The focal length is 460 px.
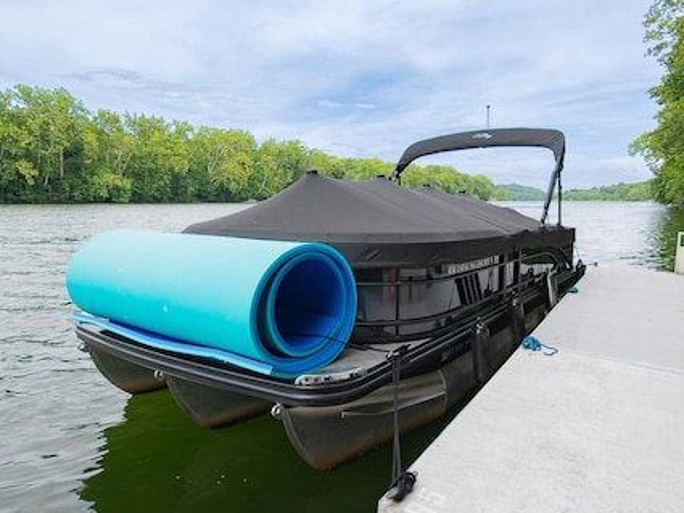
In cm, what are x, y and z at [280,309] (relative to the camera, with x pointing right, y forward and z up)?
(-47, 381, -42)

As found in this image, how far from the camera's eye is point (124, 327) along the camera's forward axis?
376 cm

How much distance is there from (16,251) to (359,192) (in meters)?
16.1

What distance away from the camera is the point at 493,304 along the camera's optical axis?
4909 millimetres

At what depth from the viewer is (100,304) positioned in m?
3.72

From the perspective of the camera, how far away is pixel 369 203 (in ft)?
13.5

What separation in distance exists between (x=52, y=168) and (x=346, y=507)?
2346 inches

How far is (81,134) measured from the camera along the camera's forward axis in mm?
55311

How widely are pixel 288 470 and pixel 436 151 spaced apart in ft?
18.4

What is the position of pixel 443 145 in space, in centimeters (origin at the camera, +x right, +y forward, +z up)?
(172, 754, 187)

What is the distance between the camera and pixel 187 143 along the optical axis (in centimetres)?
6944

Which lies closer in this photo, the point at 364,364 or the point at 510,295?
the point at 364,364

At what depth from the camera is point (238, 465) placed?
13.0ft

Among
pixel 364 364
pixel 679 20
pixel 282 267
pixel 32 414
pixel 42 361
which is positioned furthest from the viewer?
pixel 679 20

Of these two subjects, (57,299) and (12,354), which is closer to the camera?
(12,354)

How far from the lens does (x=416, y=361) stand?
3.47 meters

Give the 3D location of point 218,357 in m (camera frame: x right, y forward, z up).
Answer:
(-0.75, 2.99, -0.62)

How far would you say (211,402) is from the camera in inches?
150

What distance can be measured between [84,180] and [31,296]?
51819mm

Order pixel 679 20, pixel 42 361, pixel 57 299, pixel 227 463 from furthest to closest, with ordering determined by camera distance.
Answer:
pixel 679 20
pixel 57 299
pixel 42 361
pixel 227 463

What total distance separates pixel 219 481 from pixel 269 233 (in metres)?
1.95

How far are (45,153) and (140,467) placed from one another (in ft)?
189

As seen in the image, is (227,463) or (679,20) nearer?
(227,463)
